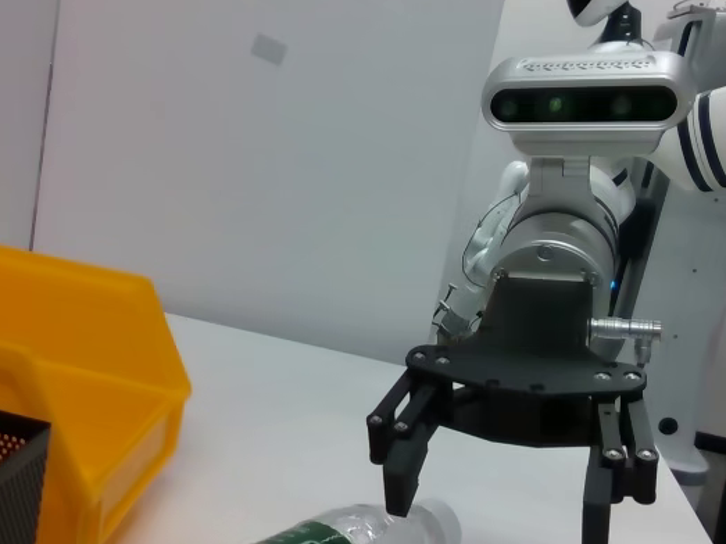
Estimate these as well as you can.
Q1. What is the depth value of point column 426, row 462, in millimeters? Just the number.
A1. 604

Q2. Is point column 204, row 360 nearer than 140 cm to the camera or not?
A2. yes

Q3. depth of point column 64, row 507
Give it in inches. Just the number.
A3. 14.0

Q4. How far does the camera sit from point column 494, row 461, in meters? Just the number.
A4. 0.629

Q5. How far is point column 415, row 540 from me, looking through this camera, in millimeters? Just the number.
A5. 408

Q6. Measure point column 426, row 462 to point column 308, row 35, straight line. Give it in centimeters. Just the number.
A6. 40.6

